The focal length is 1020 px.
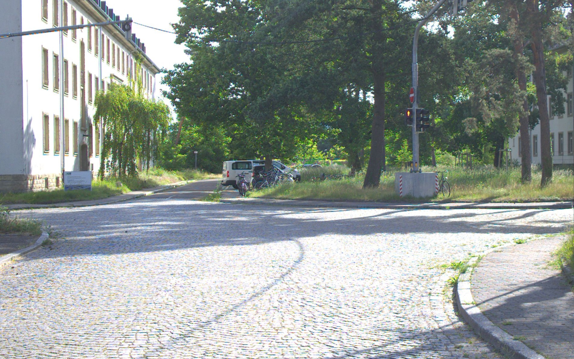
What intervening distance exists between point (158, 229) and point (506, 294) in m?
13.1

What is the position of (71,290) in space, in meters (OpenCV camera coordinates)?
(-2.66, 1.36, 12.67)

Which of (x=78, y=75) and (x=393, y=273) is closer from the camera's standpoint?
(x=393, y=273)

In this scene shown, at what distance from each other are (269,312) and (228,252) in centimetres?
694

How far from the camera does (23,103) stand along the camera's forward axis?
49092mm

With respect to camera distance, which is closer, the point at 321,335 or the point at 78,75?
the point at 321,335

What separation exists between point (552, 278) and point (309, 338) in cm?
503

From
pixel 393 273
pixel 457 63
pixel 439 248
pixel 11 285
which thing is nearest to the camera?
pixel 11 285

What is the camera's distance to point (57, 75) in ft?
180

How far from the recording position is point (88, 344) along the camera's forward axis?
8805 mm

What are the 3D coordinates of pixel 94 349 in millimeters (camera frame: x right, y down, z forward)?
(-1595, 1403, 8512)

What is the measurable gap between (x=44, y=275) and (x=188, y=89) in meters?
43.3

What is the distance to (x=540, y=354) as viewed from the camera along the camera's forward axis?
313 inches

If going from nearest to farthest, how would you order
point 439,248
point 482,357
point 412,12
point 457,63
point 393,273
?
point 482,357 < point 393,273 < point 439,248 < point 457,63 < point 412,12

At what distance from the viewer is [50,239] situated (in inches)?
786

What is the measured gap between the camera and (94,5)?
66065 mm

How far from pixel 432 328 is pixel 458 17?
2886 cm

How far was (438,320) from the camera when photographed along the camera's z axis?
1046cm

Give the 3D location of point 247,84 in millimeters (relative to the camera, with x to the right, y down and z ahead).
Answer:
(-2149, -5093, 55612)

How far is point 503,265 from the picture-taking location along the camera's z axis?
48.5 ft

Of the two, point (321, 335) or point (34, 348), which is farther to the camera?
point (321, 335)

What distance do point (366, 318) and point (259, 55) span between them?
45853 millimetres

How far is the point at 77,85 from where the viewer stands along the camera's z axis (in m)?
61.1
